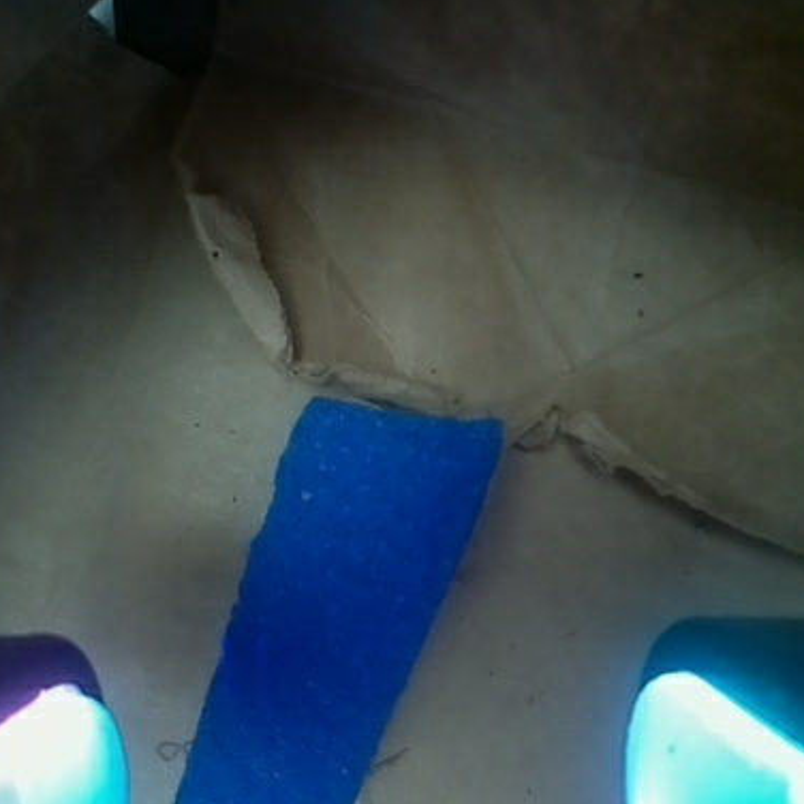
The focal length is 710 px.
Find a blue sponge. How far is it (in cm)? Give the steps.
Pixel: (356, 554)
Endpoints: (239, 591), (417, 653)
Span in the image = √((417 - 239)² + (653 - 591)²) = 188 px
True span ≈ 2.7 cm
Distance from the camera = focal length × true span / span in the image = 710 × 2.7 / 188 = 10.2 cm
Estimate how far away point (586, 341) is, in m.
0.119
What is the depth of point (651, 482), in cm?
11.2
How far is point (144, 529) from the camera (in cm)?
12.3
